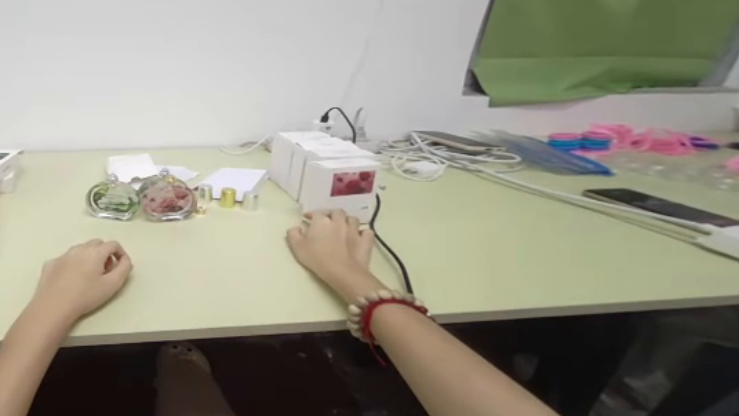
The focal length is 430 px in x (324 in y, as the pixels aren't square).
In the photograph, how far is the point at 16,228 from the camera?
43.0 centimetres

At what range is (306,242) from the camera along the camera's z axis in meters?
0.53

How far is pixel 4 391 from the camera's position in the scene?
0.836ft

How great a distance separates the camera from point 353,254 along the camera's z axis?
52.2 centimetres

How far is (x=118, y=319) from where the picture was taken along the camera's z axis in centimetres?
36.0

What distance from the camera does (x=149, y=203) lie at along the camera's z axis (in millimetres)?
521

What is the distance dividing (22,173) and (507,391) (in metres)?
0.65

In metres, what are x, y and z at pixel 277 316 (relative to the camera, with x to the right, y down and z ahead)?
(-0.075, 0.129, 0.434)

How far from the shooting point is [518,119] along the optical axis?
1202 mm

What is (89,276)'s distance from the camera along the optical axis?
345mm

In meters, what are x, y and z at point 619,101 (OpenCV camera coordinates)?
(0.503, -0.336, 1.372)

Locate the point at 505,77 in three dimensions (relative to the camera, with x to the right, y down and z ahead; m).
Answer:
(0.282, -0.387, 1.208)

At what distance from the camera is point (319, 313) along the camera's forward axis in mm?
460
